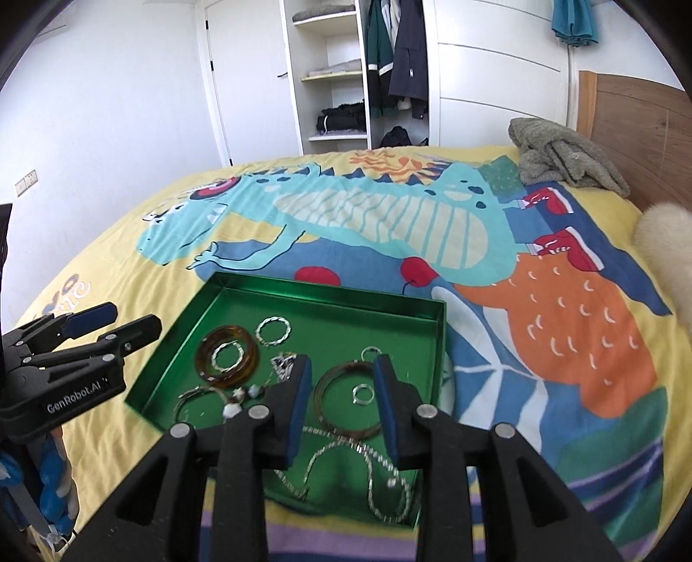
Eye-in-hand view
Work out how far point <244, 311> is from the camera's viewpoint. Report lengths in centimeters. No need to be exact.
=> Approximately 32 cm.
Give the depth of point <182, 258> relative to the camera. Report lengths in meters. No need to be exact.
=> Approximately 0.44 m.
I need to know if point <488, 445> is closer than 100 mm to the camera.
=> Yes.
